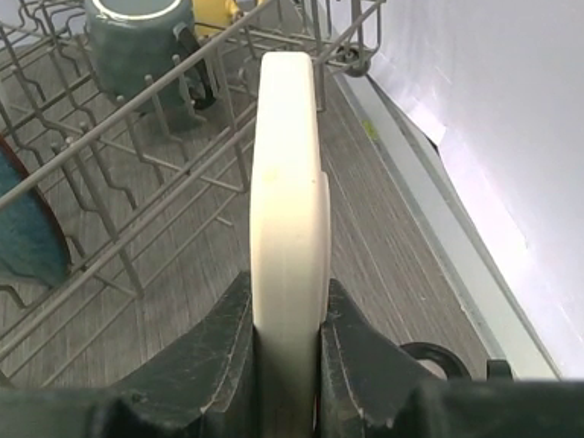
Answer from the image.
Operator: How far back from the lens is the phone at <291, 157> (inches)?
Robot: It's roughly 4.3 in from the lens.
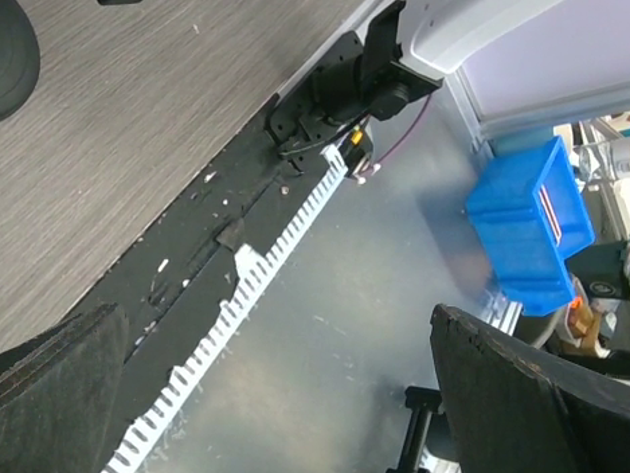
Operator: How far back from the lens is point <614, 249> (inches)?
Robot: It's roughly 127.3 in from the lens.
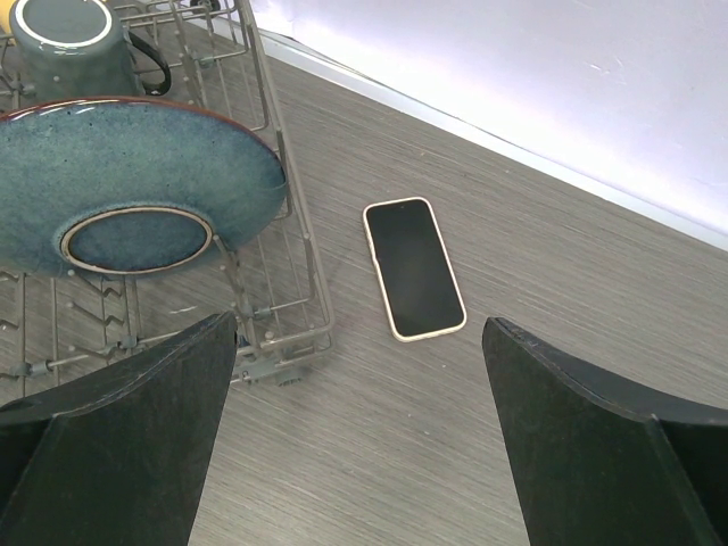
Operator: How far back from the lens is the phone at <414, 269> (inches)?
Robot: It's roughly 18.0 in from the lens.
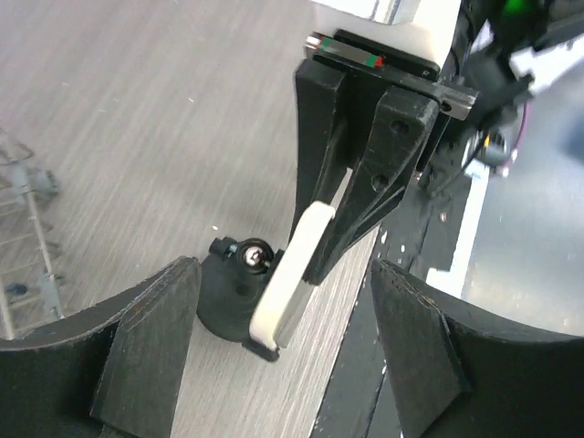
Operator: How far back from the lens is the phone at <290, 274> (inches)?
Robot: It's roughly 6.7 in from the lens.
